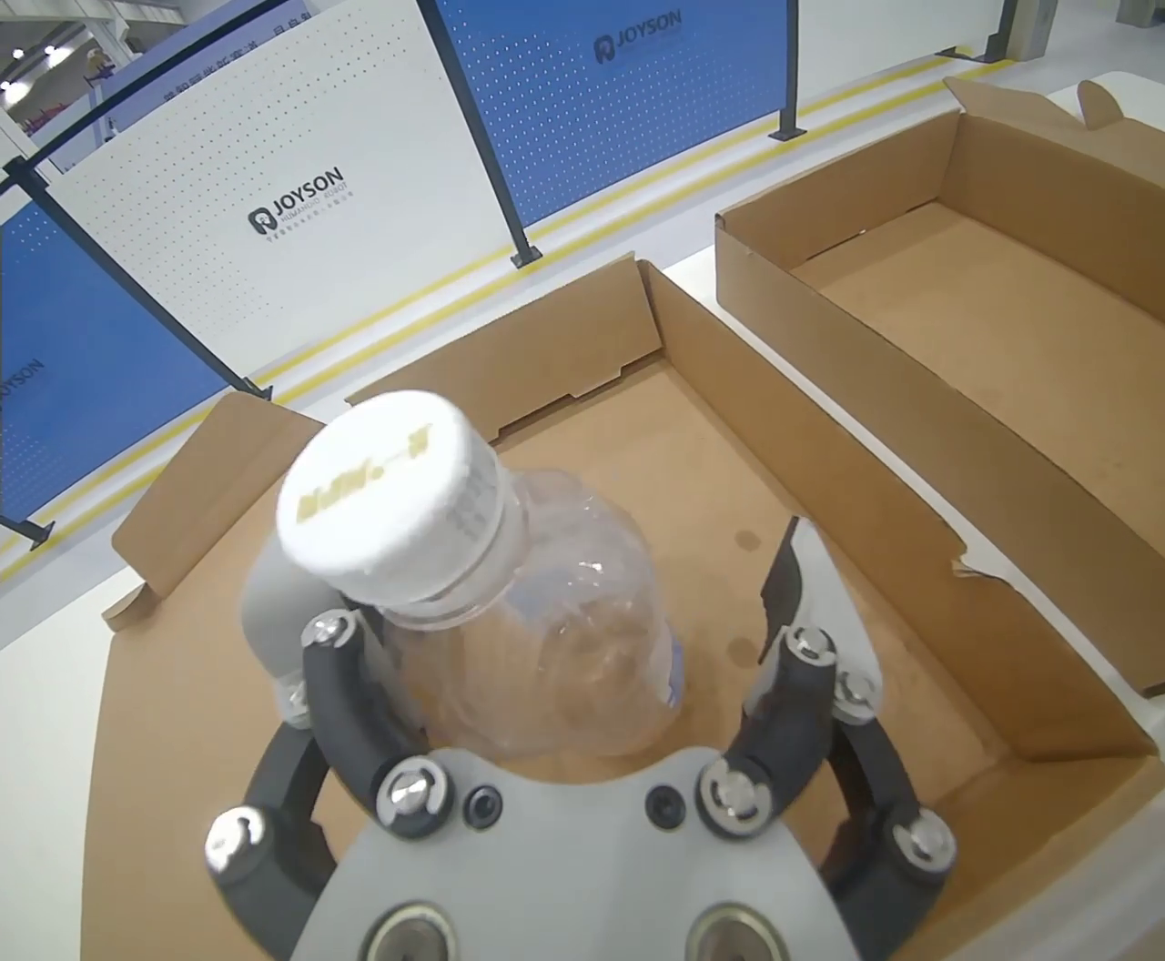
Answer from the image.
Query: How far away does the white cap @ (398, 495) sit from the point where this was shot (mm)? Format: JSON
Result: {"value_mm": 54}
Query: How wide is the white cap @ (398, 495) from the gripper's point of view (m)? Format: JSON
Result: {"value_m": 0.029}
